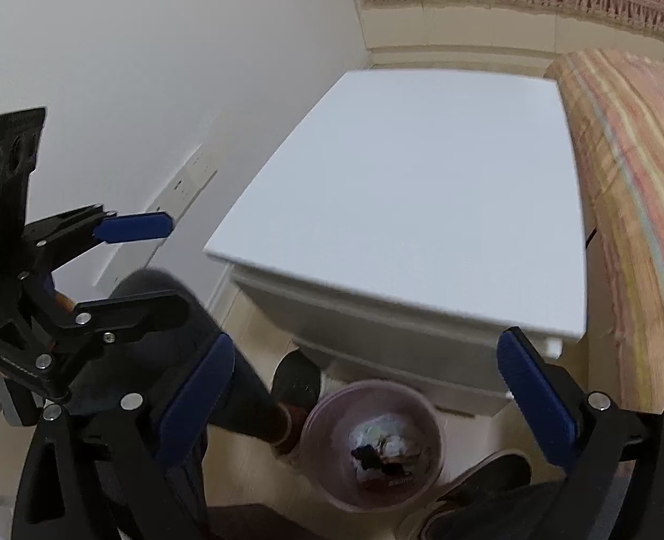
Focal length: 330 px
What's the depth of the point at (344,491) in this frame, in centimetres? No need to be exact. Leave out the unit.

46

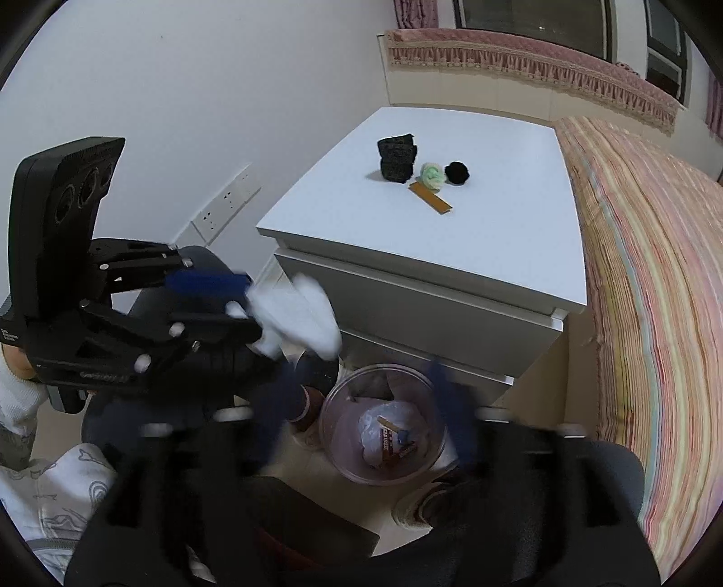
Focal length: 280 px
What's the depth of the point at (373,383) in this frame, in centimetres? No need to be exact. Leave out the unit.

51

